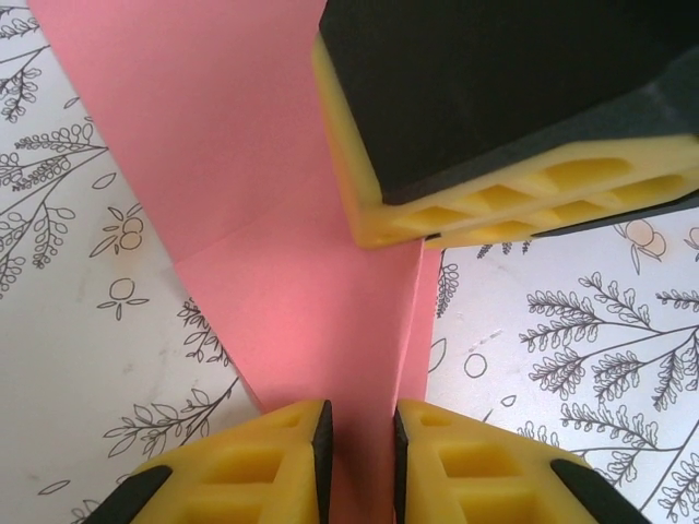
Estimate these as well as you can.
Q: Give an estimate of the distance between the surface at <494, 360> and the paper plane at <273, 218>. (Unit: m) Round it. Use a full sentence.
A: The surface at <494, 360> and the paper plane at <273, 218> are 0.07 meters apart.
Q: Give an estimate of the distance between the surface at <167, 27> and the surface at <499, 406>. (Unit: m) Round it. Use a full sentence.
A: The surface at <167, 27> and the surface at <499, 406> are 0.15 meters apart.
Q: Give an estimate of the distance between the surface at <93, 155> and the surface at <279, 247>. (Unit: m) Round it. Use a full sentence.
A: The surface at <93, 155> and the surface at <279, 247> are 0.06 meters apart.
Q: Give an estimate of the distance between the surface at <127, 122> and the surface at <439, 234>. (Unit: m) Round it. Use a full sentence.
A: The surface at <127, 122> and the surface at <439, 234> are 0.09 meters apart.
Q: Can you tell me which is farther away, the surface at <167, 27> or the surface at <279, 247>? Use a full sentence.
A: Between the surface at <279, 247> and the surface at <167, 27>, the one that lies farther from the camera is the surface at <167, 27>.
